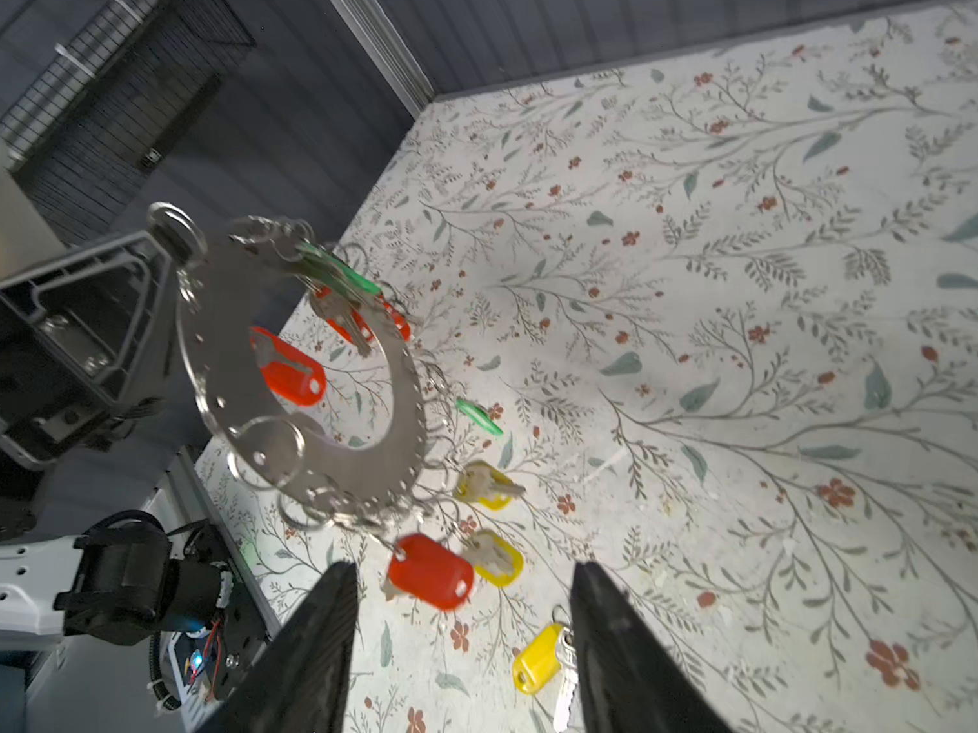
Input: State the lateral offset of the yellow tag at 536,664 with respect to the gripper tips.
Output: 0.050 m right
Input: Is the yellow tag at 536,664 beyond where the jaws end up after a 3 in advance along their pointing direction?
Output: yes
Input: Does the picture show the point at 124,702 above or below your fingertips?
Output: below
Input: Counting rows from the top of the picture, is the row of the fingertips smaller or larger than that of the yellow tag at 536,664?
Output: smaller
